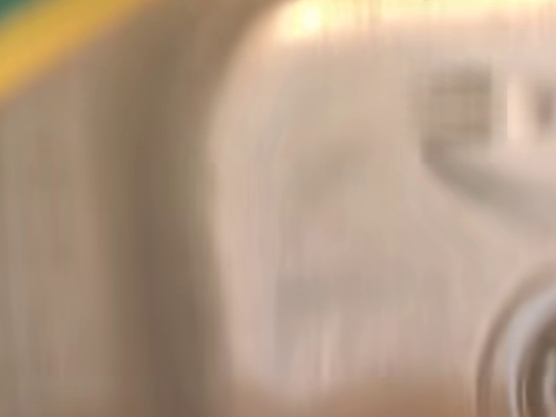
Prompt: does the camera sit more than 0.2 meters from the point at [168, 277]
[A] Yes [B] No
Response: A

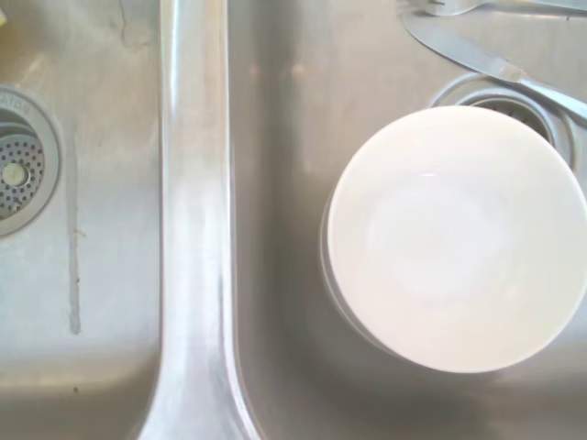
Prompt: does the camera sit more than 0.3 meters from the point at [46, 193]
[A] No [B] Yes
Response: B

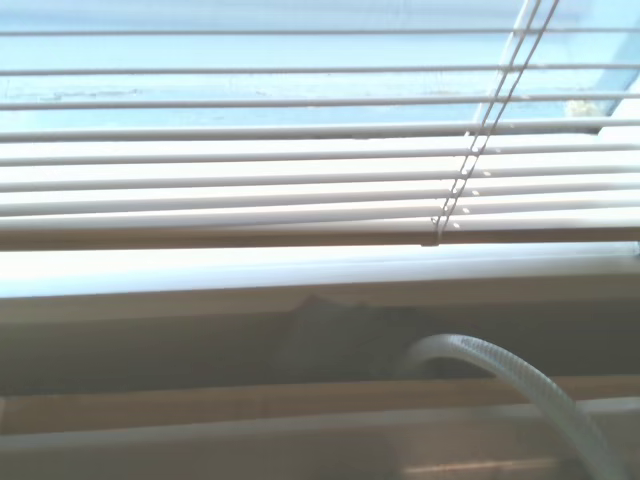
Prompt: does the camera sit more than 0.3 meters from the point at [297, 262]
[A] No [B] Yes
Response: B

